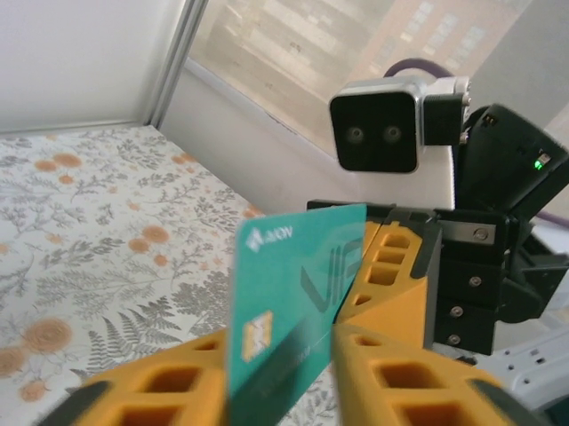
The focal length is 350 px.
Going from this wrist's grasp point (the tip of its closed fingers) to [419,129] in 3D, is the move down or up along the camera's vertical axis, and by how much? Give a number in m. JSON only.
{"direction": "up", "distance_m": 0.074}

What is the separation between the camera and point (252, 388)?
2.92 inches

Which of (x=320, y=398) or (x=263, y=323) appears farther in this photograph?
(x=320, y=398)

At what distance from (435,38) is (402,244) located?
62.1 cm

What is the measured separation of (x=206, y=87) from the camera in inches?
33.53

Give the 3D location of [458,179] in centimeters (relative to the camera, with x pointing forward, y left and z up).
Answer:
(22.8, -11.6, 2.2)

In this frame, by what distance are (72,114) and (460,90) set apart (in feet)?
2.48

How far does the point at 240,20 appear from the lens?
767 millimetres

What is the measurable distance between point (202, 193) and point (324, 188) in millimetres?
274

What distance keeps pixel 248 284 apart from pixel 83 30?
2.376 ft

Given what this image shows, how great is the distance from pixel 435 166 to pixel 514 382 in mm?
328

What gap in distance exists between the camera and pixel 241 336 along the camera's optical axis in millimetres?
68

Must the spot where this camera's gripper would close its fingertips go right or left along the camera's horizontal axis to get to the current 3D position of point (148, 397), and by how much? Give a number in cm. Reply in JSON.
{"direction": "left", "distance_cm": 2.4}

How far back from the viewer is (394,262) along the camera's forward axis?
5.61 inches

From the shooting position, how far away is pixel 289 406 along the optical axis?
90 mm

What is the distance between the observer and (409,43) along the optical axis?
645mm

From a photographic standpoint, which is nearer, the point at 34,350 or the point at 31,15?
the point at 34,350

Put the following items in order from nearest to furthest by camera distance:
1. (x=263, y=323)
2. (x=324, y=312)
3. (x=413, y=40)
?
(x=263, y=323) → (x=324, y=312) → (x=413, y=40)

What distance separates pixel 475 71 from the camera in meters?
0.61

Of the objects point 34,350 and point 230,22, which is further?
point 230,22

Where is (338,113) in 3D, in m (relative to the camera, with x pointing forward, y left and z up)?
(0.170, -0.028, 0.049)

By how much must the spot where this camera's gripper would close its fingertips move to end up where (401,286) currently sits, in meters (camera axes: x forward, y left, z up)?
(0.031, -0.041, 0.009)

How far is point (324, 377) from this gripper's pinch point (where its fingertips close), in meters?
0.45

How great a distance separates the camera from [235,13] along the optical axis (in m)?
0.77

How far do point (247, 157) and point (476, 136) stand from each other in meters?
0.68

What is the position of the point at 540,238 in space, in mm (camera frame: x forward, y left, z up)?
(278, -209, -20)

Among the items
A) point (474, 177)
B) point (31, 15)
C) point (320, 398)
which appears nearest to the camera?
point (474, 177)
